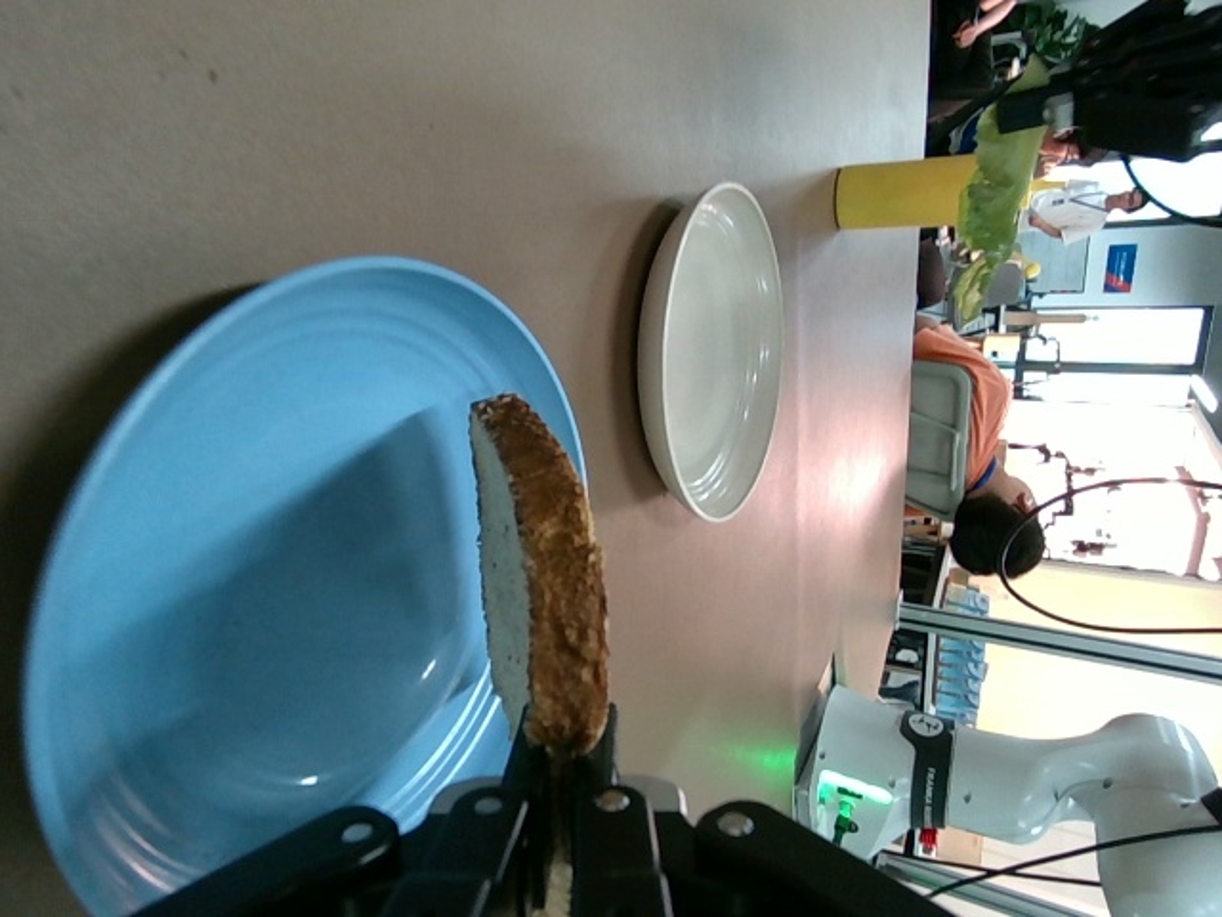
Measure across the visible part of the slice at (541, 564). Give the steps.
True size ≈ 7.6 cm
Opposite edges: (526, 401), (559, 759)
Apparent size = sqrt((559 - 526)^2 + (759 - 401)^2) = 360 px
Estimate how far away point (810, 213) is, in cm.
67.9
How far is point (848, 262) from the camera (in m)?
0.84
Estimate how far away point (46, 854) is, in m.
0.17
